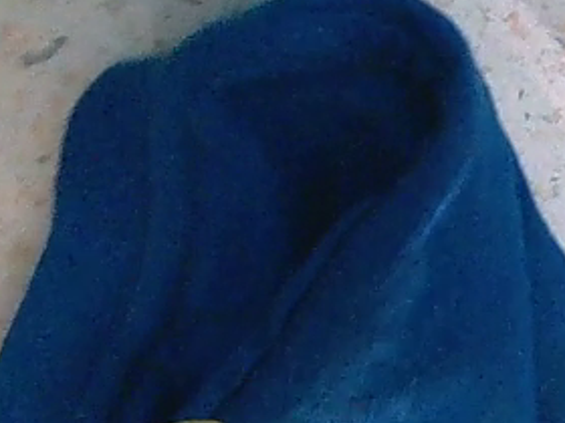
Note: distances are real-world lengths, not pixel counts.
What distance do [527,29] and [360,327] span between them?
0.06 m

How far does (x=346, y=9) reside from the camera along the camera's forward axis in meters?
0.12

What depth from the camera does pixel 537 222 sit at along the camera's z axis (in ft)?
0.45

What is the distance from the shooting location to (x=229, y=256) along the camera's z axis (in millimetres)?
132

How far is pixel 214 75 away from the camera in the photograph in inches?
4.85

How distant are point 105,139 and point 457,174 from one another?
0.187 ft

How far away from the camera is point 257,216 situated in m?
0.13

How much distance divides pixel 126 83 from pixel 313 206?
36mm

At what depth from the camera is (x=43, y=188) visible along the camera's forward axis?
136 mm

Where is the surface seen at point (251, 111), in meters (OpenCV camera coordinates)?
(-0.005, -0.016, 0.126)

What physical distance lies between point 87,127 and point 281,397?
5.3 cm

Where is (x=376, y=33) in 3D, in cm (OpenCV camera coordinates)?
(1.5, -2.7, 11.9)

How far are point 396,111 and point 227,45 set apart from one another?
2.8 cm

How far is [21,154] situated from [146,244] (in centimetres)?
2.5

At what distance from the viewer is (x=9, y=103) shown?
0.13m

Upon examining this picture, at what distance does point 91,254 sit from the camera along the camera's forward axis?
0.444 feet

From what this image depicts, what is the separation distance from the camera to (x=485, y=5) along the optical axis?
0.13m

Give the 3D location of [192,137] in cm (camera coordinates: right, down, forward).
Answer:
(-1.4, -1.2, 12.7)
